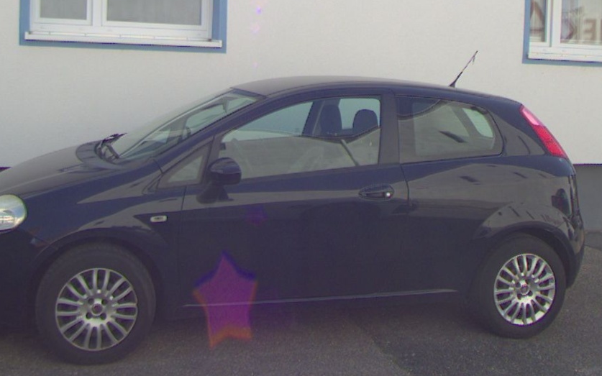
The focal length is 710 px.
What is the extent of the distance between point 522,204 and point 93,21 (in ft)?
12.7

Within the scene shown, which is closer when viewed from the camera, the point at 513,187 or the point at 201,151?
the point at 201,151

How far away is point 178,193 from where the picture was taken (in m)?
3.73

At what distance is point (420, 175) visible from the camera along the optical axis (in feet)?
13.4

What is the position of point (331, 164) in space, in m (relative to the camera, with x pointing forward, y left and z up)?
(4.03, -0.17, 0.13)

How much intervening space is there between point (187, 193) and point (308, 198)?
649mm

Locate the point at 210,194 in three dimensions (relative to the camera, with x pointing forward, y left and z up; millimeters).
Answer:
(3752, 483, -31)

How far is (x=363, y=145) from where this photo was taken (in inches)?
168

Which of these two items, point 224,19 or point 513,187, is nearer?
point 513,187

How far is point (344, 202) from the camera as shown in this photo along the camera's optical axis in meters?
4.05

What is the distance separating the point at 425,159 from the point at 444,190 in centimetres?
20

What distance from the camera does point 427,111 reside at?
5491 millimetres

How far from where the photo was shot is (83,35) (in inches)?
225

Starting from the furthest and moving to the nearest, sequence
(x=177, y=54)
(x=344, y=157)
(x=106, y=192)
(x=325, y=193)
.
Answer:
(x=177, y=54)
(x=344, y=157)
(x=325, y=193)
(x=106, y=192)

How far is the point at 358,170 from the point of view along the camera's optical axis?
4.01 meters

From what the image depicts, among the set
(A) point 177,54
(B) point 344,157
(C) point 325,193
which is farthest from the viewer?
(A) point 177,54

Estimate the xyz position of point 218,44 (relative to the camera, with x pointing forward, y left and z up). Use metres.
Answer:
(6.12, 0.73, 1.21)

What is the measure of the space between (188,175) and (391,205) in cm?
115

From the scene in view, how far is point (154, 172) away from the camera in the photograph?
12.1ft

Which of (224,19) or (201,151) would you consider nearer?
(201,151)

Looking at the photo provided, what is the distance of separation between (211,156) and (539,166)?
2.00 m

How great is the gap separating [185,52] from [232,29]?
18.1 inches

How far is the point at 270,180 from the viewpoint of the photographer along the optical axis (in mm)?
3853
